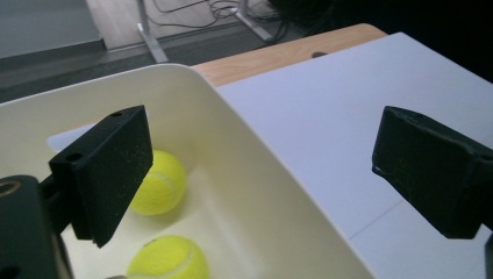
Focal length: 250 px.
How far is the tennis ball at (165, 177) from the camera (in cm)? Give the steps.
Real span ≈ 6.1 cm
Edges: (150, 214), (174, 157)
Span in pixels = sqrt((174 - 150)^2 + (214 - 157)^2) = 62 px
Depth = focal length * real span / span in pixels = 250 * 6.1 / 62 = 24.6 cm
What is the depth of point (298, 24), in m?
1.98
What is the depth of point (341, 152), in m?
0.36
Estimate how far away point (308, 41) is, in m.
0.60
